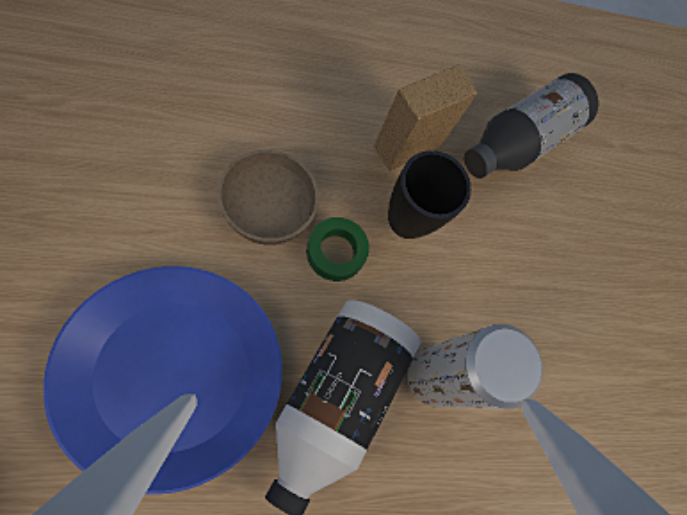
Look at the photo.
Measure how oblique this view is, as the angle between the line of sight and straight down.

19 deg.

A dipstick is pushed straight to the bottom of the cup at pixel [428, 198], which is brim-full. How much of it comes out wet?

72 millimetres.

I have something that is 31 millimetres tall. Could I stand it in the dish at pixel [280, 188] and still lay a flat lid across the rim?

No.

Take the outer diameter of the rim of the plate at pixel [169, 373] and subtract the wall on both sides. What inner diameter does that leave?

164 millimetres.

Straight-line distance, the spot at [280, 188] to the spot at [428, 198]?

137 millimetres.

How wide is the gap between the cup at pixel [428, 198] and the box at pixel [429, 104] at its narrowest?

22 millimetres.

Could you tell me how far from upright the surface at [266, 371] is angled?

55 deg.

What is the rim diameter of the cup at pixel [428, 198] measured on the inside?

52 millimetres.

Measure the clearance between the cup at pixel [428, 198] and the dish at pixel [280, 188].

63 millimetres.

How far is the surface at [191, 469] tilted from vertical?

55 deg.

